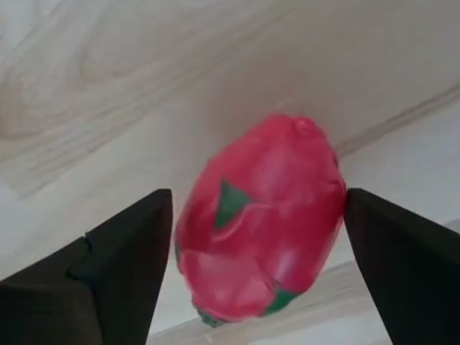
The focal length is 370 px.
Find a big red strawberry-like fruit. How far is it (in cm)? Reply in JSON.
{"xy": [259, 225], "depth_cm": 9.8}
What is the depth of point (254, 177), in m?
0.099
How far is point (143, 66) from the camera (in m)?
0.127
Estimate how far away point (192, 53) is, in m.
0.122
